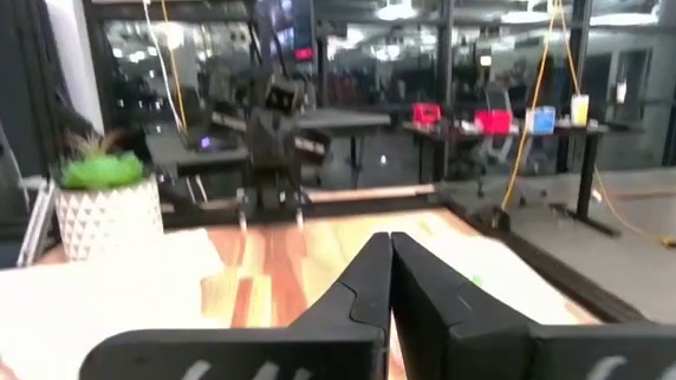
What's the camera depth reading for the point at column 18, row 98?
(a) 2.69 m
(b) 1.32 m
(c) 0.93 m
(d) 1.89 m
a
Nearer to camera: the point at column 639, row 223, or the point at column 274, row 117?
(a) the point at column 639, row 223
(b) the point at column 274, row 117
b
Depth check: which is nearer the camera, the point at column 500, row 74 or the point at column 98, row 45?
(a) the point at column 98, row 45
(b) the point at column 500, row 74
a
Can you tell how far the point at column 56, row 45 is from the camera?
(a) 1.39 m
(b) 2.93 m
b
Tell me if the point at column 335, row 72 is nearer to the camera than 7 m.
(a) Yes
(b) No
a
